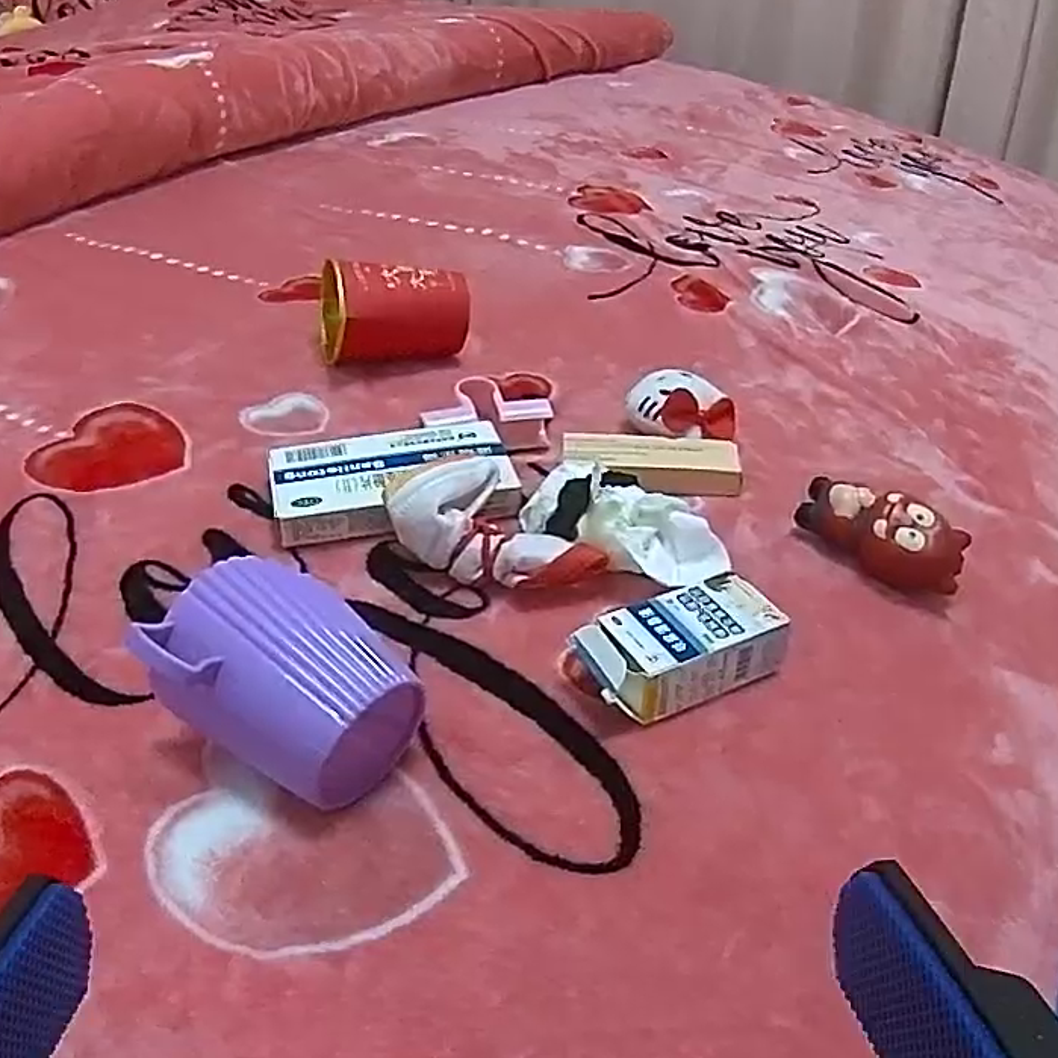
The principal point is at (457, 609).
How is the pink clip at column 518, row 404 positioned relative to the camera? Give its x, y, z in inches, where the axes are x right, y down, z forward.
(1.3, -4.8, 18.6)
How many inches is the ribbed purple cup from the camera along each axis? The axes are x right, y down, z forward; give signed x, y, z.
(-2.5, 0.2, 11.3)
